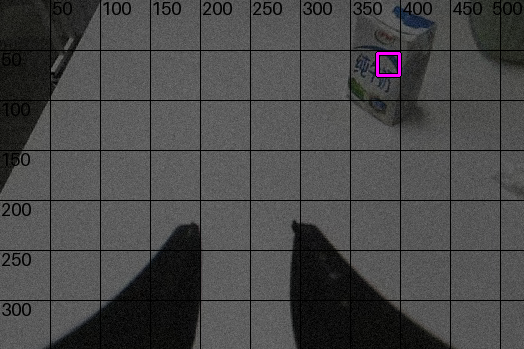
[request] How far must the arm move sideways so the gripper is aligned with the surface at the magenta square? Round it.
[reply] Right: 0.14 m.
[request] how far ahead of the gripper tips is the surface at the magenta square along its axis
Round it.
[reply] About 0.32 m.
